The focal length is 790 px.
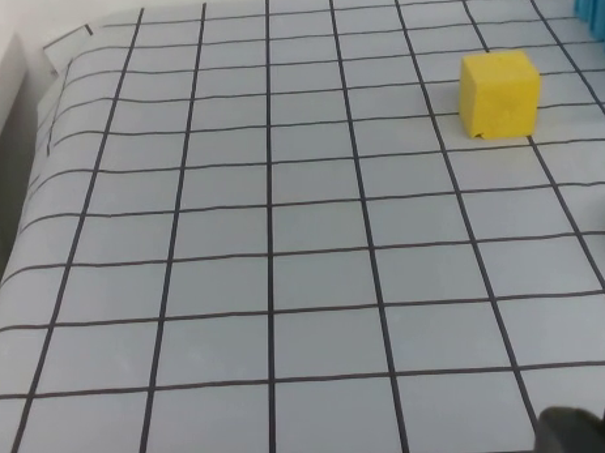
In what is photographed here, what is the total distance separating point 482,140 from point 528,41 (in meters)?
0.144

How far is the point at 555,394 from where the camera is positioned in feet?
1.038

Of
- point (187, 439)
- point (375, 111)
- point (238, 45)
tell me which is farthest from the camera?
point (238, 45)

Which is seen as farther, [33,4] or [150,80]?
[33,4]

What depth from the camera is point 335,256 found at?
1.292ft

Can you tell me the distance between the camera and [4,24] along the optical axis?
0.675m

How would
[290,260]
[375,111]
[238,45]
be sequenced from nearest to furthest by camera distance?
[290,260], [375,111], [238,45]

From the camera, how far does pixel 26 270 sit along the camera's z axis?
0.396 meters

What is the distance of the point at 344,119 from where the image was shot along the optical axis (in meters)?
0.504

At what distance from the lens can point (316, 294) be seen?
0.371m

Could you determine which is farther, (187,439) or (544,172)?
(544,172)

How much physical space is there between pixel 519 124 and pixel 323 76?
0.147 m

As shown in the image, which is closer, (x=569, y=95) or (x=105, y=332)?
(x=105, y=332)

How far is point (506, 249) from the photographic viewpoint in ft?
1.284

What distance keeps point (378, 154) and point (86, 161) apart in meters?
0.174

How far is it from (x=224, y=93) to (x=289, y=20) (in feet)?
0.413

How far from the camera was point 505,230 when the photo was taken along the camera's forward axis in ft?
1.325

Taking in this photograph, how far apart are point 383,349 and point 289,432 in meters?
0.059

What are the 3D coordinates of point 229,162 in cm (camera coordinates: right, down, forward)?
(-4.3, -3.8, 46.9)

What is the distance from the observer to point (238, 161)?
470 millimetres

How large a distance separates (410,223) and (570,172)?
10.0cm

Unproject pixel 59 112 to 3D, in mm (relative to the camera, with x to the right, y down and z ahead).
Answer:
(-165, -77, 544)

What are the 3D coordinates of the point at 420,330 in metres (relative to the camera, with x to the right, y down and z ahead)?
(0.052, 0.046, 0.348)
